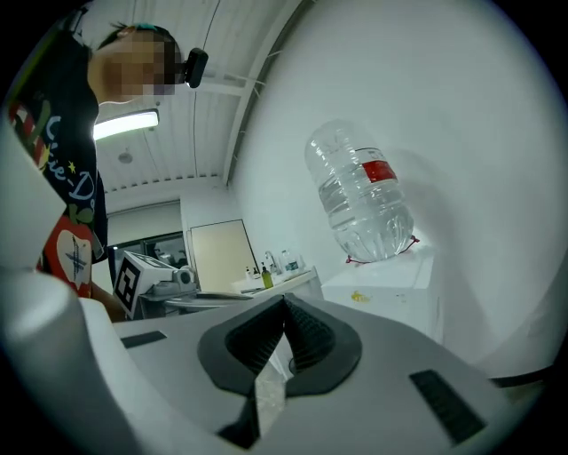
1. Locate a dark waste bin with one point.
I don't see any dark waste bin in this image.
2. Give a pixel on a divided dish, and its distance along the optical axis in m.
I don't see the divided dish anywhere in the frame.
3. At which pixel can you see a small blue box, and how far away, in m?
This image doesn't seem to have a small blue box in it.
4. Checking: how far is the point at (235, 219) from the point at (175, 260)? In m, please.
1.47m.
